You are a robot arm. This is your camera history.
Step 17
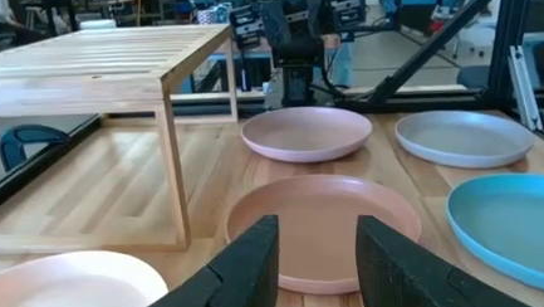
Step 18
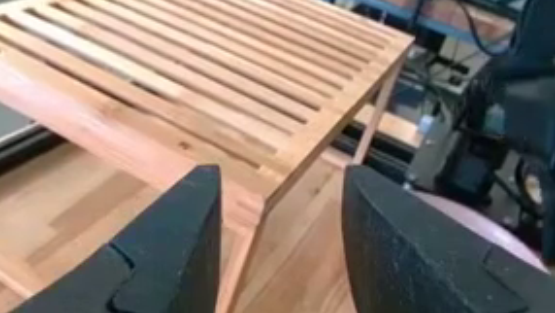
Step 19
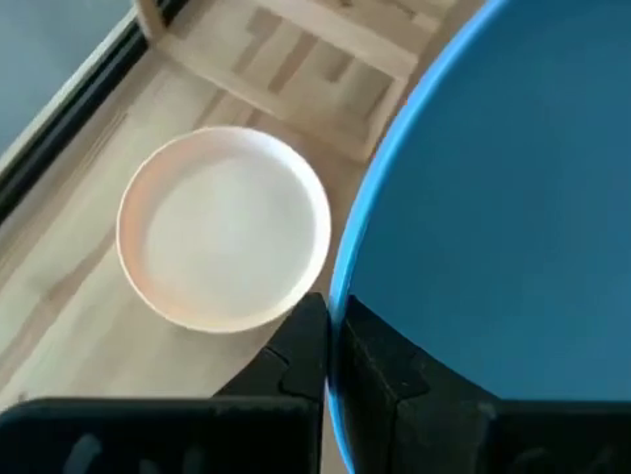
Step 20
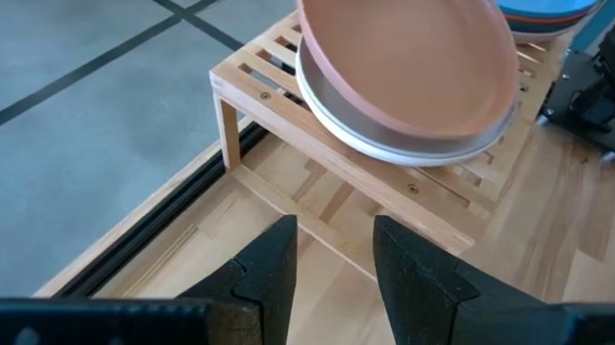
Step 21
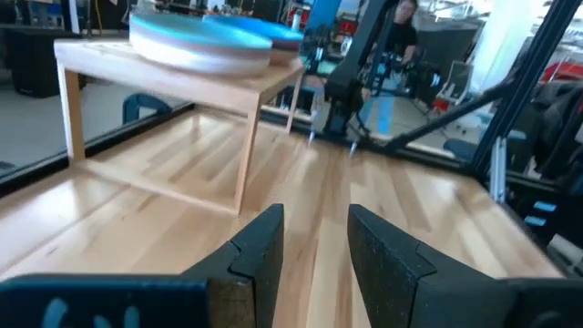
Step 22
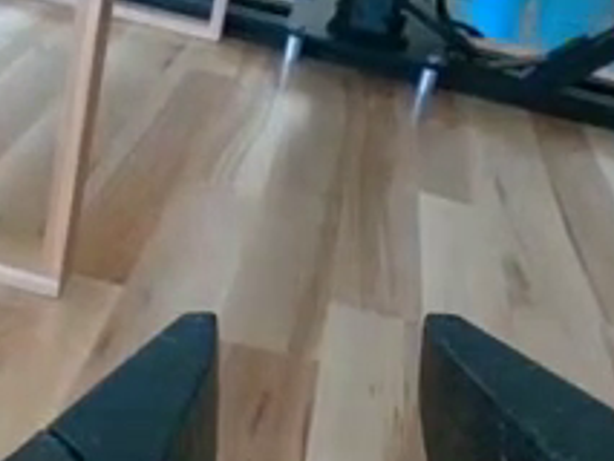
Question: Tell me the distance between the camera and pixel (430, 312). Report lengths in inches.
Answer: The depth is 17.6 inches.

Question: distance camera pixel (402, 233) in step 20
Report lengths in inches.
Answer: About 3.6 inches.

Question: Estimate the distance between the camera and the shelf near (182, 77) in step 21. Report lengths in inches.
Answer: Its depth is about 13.1 inches.

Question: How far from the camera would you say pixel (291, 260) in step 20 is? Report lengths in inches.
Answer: It's 3.3 inches away.

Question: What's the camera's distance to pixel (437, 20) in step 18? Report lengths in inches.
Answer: I'd estimate 68.0 inches.

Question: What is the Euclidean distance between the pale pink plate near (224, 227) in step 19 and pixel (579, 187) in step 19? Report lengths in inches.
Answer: I get 12.1 inches.

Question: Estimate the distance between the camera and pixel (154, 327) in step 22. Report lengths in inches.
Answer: 15.1 inches from the camera.

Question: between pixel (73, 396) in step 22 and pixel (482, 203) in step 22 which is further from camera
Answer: Pixel (482, 203) in step 22, by depth.

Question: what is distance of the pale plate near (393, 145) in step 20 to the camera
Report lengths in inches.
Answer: I'd say 9.7 inches.

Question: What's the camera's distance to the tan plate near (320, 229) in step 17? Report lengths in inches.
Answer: About 16.0 inches.

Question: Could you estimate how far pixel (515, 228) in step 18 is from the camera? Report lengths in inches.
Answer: Looks like 27.6 inches.

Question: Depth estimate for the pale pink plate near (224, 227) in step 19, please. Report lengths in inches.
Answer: 15.3 inches, roughly.

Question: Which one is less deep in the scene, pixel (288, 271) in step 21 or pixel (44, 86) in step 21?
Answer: Pretty sure it's pixel (288, 271) in step 21.

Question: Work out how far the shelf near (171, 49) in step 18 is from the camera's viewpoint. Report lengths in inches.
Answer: Roughly 18.1 inches from the viewpoint.

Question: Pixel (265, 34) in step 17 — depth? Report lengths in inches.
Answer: 22.3 inches or so.

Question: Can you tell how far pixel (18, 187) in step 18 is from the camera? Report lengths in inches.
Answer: Somewhere near 21.2 inches.

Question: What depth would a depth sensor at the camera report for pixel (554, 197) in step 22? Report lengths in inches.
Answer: It's about 23.7 inches away.

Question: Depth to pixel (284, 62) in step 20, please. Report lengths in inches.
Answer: Looks like 12.7 inches.

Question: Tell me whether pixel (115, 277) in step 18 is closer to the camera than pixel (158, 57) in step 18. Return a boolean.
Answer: True

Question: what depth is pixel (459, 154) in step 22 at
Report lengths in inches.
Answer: Maybe 24.9 inches.

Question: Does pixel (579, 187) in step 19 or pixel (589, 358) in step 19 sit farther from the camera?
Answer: The farther one is pixel (589, 358) in step 19.

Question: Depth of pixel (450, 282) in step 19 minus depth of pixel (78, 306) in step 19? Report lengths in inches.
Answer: -9.2 inches.

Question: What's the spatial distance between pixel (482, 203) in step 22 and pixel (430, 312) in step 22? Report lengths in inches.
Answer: Roughly 5.6 inches in a straight line.

